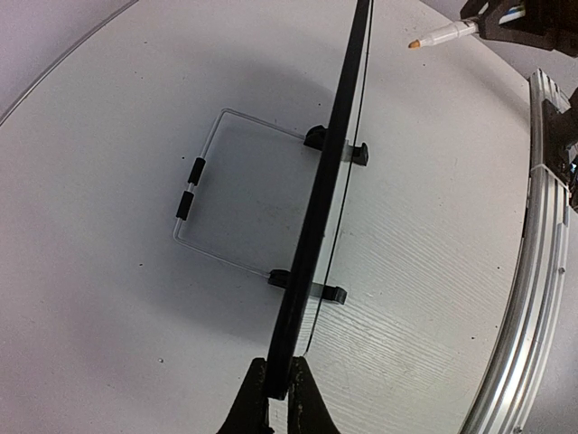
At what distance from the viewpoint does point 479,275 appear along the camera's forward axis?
32.0 centimetres

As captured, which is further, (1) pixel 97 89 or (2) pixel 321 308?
(1) pixel 97 89

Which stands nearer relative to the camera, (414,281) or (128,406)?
(128,406)

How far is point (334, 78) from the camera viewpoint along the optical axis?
15.07 inches

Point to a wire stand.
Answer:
(194, 193)

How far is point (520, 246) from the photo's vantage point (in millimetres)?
345

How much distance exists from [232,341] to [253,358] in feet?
0.082

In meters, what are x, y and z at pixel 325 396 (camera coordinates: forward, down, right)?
(0.255, 0.176, 0.042)

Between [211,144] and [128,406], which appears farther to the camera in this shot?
[211,144]

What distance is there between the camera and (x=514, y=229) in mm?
352

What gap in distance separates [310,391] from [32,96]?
480mm

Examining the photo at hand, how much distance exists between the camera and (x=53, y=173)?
0.286 metres

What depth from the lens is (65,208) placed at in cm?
27.6

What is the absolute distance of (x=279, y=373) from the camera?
76mm

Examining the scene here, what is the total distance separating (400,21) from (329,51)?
0.673ft

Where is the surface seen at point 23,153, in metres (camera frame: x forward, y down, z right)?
(0.286, -0.073, -0.324)

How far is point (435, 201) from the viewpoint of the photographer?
343 mm

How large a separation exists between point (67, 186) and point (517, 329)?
57.1 centimetres
